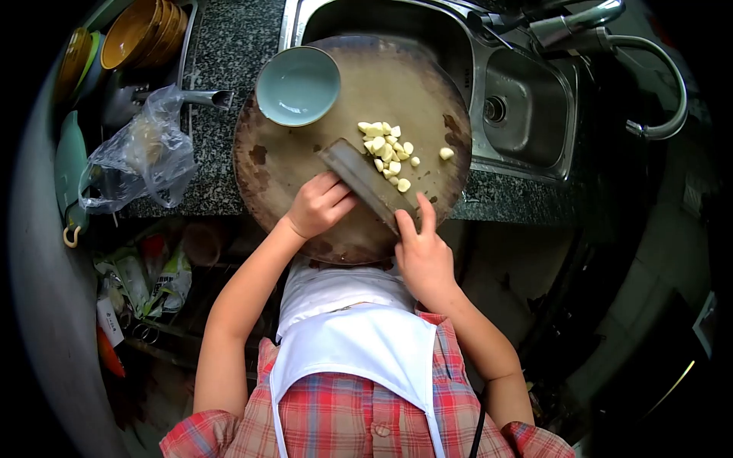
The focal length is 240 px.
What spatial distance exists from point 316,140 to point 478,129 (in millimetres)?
311

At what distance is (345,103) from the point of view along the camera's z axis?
12.45 inches

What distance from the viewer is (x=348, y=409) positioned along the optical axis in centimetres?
16.0

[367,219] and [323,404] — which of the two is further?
[367,219]

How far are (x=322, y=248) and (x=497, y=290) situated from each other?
1.029 m

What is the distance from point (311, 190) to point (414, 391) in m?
0.269

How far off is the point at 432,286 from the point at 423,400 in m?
0.155

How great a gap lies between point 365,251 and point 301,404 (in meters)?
0.296

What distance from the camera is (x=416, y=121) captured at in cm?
33.6

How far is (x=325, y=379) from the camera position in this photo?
18.0 centimetres

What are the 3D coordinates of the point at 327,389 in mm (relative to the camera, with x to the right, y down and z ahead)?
(-37, 131, 171)

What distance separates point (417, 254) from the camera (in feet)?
0.998

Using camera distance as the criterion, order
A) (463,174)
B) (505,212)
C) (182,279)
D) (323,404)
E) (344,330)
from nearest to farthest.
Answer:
(323,404), (344,330), (463,174), (505,212), (182,279)

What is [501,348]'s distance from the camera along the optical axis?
286 mm

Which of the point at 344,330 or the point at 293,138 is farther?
the point at 293,138

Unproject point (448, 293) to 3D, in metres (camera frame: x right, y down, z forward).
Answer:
(0.103, 0.074, 0.295)

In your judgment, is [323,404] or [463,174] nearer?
[323,404]

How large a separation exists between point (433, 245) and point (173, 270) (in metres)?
1.137

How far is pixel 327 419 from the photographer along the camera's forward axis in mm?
147

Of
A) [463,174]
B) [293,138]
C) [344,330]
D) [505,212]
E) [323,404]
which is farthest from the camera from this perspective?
[505,212]

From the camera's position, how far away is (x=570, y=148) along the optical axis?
42.1cm

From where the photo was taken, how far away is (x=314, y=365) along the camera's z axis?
6.04 inches

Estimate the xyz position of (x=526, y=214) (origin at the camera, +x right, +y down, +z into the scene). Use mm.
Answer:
(376, -57, 480)
